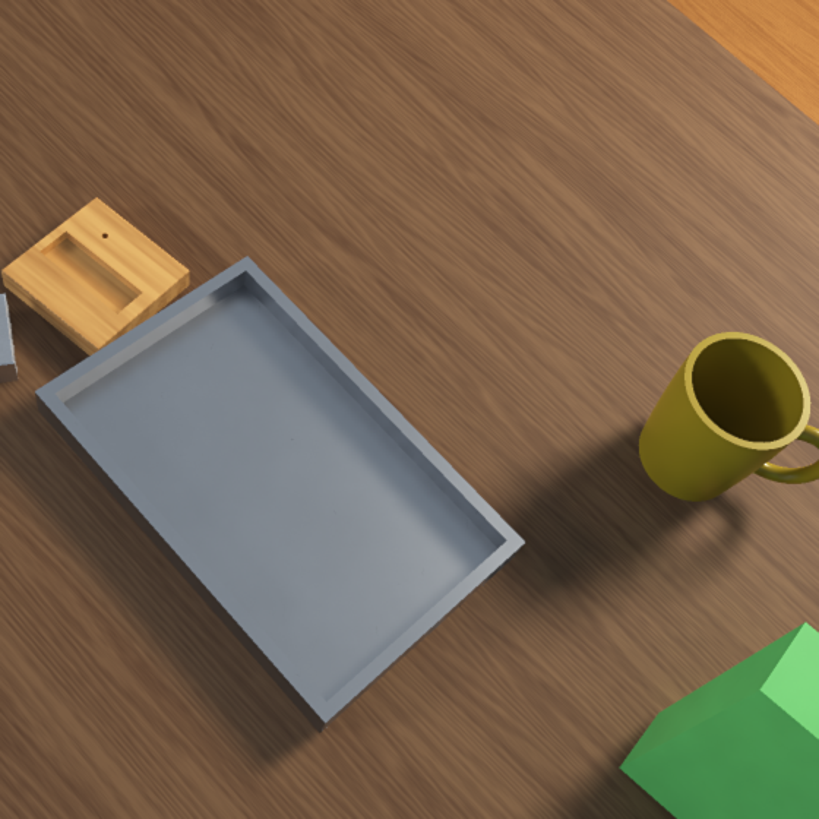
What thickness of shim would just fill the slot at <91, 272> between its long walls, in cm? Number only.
2.1
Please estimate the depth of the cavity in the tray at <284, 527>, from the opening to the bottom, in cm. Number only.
1.6
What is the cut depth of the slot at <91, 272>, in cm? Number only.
0.7
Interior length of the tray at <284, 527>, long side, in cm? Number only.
23.0
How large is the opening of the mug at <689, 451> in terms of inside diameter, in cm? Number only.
6.8
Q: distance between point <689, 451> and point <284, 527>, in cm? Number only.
23.8
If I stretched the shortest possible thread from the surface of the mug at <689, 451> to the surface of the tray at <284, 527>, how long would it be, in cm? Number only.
10.5
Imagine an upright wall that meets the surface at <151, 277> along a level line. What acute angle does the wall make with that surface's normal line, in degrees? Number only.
0
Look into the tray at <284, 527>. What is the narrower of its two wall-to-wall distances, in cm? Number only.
14.0
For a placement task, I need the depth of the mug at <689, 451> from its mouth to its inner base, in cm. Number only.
8.6
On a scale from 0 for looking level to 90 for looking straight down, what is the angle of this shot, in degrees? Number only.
60
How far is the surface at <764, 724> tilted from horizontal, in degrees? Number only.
90
